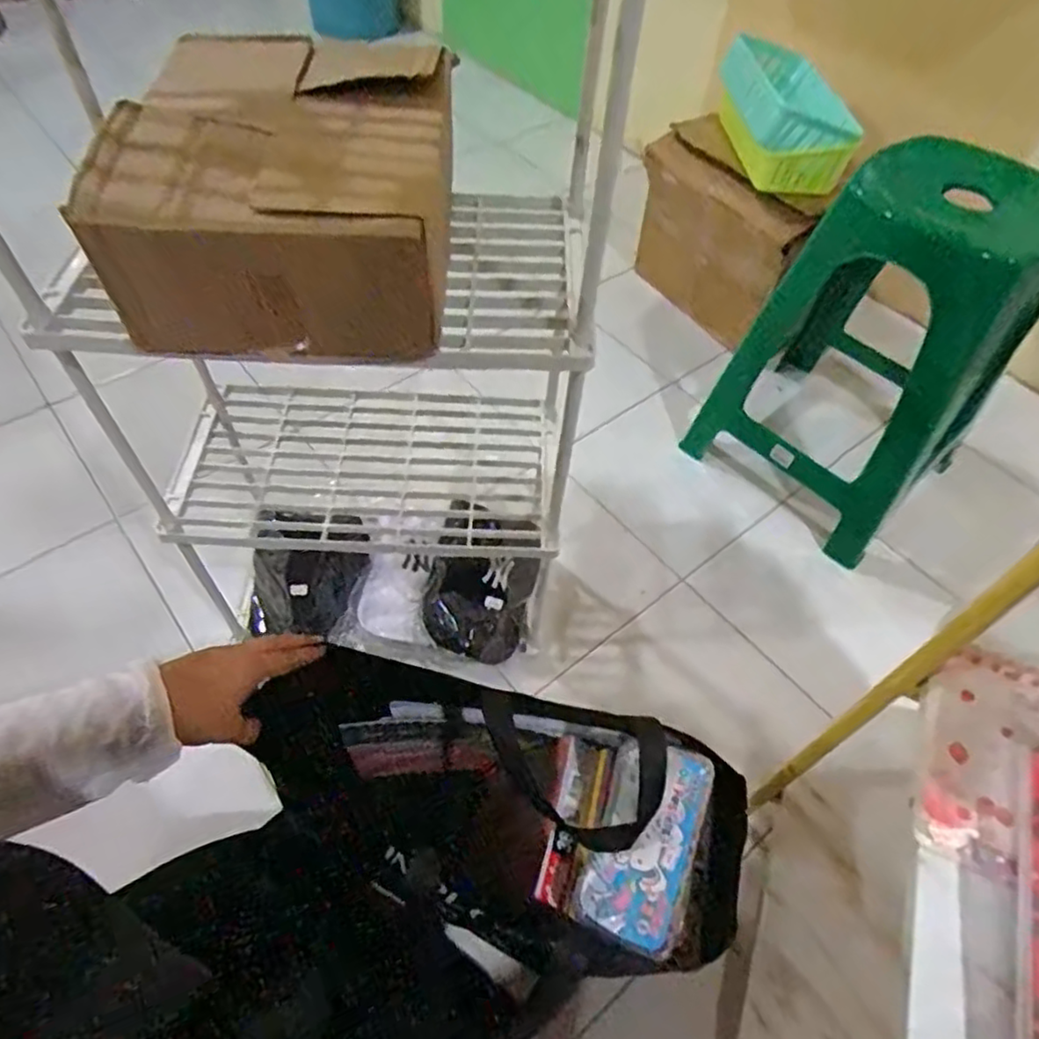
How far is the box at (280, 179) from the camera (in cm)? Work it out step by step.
Edge pixels: (60, 207), (450, 207)
Physical size ~ 28.4 cm
Size in the image = 450 - 60 = 390 px
Focal length ~ 680 px
Distance from the camera = focal length * physical size / size in the image = 680 * 28.4 / 390 = 49.5 cm
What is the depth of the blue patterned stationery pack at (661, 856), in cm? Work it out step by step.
Edge pixels: (690, 751), (619, 943)
Physical size ~ 16.9 cm
Size in the image = sqrt((690 - 619)**2 + (943 - 751)**2) = 205 px
Distance from the camera = focal length * physical size / size in the image = 680 * 16.9 / 205 = 56.1 cm
